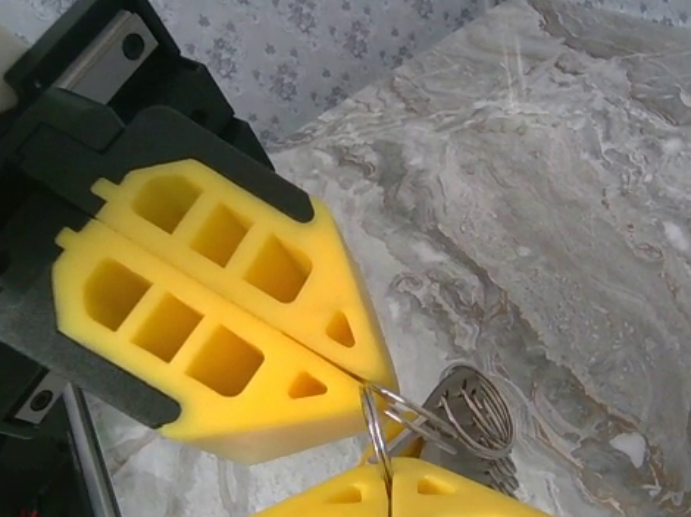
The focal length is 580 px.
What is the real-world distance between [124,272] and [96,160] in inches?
0.88

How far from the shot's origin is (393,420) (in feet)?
0.35

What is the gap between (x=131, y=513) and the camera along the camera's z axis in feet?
1.36

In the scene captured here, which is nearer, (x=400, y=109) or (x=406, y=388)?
(x=406, y=388)

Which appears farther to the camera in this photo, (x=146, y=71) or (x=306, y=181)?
(x=306, y=181)

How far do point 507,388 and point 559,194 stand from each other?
19.7 centimetres

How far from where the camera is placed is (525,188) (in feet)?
1.68

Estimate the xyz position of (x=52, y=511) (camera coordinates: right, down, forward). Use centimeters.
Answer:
(-21.6, 18.7, 42.8)

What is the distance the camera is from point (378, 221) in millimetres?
546

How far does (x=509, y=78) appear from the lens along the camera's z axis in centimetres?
64.5

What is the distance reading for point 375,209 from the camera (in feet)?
1.84

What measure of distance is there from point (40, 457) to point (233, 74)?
47.2 cm

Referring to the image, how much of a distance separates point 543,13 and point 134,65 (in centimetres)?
70.8

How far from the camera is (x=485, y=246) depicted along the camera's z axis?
48.0cm

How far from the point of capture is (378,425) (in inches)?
3.80

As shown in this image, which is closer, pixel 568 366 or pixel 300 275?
pixel 300 275

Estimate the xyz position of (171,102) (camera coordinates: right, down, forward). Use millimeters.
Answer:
(-44, -40, 150)

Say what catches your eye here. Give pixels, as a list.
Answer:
- keyring (377,417)
